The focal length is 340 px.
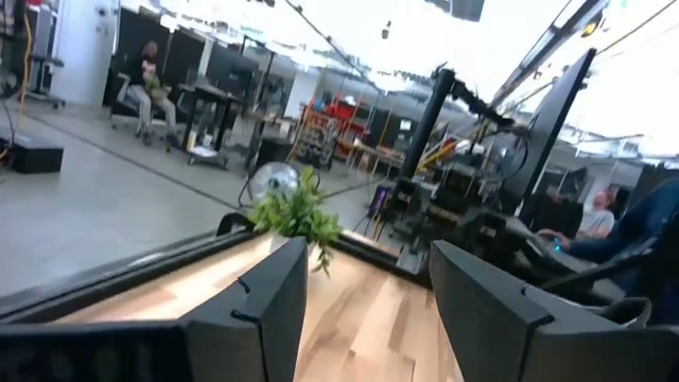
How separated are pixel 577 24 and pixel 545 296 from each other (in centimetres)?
412.9

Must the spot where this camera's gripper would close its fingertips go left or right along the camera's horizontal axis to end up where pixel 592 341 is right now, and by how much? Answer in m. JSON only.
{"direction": "right", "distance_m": 0.025}

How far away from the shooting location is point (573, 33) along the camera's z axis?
10.618 ft

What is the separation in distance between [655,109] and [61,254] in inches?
179.86

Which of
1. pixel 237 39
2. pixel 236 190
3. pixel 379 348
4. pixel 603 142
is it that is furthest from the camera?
pixel 237 39

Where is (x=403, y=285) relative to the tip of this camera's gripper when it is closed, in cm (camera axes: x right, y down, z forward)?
(8.4, 12.2, 41.8)

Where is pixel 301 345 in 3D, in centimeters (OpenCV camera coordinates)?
(-4.2, 15.5, 35.2)

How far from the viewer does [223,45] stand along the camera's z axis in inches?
158.79

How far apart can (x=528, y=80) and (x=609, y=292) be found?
3.622m

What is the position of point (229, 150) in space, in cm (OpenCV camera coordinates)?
(-125.2, -48.9, 380.9)

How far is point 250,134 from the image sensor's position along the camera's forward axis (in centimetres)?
416.8

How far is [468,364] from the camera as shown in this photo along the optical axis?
8.2cm

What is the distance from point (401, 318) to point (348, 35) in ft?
13.708

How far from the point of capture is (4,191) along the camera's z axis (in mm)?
1837

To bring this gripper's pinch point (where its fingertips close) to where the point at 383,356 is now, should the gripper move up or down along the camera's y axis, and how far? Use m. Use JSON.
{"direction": "down", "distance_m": 0.157}

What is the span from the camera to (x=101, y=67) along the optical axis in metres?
4.140

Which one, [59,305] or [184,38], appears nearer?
[59,305]

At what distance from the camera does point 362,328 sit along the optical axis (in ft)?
1.328

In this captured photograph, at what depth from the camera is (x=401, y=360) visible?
1.231ft

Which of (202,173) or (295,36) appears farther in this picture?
(295,36)

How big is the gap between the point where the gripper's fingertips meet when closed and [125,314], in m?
0.312

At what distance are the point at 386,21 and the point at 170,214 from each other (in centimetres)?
321.7

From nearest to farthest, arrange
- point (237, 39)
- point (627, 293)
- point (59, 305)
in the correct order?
point (59, 305), point (627, 293), point (237, 39)

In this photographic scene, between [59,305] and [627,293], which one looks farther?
[627,293]

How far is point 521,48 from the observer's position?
3676mm

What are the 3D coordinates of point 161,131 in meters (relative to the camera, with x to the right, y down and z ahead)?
(-1.965, -0.687, 3.714)

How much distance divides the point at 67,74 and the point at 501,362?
5.117 m
